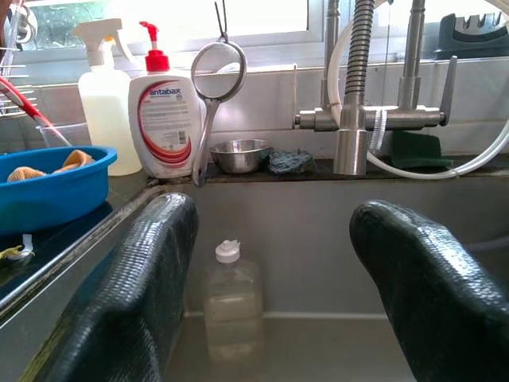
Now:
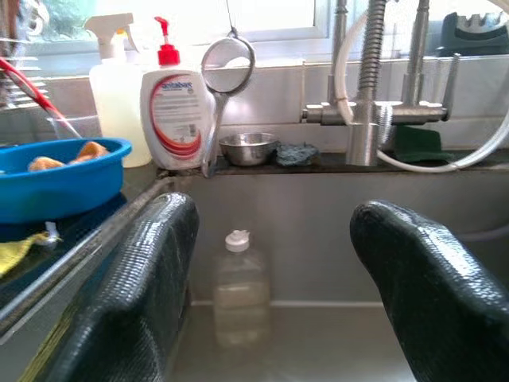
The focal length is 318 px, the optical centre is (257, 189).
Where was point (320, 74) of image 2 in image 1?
[313, 79]
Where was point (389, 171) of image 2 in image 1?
[385, 178]
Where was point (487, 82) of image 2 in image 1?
[487, 85]
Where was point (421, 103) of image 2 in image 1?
[418, 108]
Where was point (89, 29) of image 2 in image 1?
[77, 35]
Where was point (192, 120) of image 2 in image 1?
[181, 127]
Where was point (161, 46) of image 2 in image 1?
[149, 52]
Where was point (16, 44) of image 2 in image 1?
[4, 52]
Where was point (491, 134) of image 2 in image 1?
[493, 139]
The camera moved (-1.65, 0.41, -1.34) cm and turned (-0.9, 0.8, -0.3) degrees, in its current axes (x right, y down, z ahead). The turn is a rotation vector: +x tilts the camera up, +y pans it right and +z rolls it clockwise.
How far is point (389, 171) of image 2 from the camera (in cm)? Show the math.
Same point in image 1: (385, 178)
Lens distortion: small
With the camera's turn undone = (385, 178) rotated by (0.9, -0.8, 0.3) degrees = (380, 174)
Parallax in x = 380 - 389 = -9 px, too small to triangulate
Depth by eye: about 41.0 cm
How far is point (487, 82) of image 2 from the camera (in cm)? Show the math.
Same point in image 1: (487, 85)
Lens distortion: small
With the camera's turn undone = (487, 85) rotated by (0.9, -0.8, 0.3) degrees = (482, 82)
Parallax in x = 482 - 487 = -5 px, too small to triangulate
Depth by eye: about 42.6 cm
